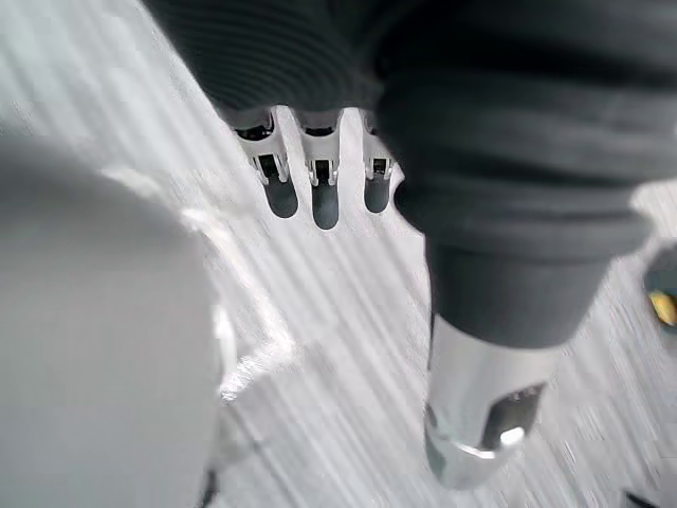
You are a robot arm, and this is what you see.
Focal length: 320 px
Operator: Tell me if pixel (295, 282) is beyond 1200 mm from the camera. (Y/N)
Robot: N
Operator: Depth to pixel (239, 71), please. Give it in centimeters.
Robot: Looks like 6.9 cm.
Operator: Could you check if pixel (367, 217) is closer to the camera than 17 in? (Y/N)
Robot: N
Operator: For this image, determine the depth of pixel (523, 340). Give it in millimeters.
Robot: It's 64 mm away.
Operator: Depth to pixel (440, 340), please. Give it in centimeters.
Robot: The camera is 7.5 cm from pixel (440, 340).
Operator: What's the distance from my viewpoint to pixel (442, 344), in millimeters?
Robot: Looks like 75 mm.
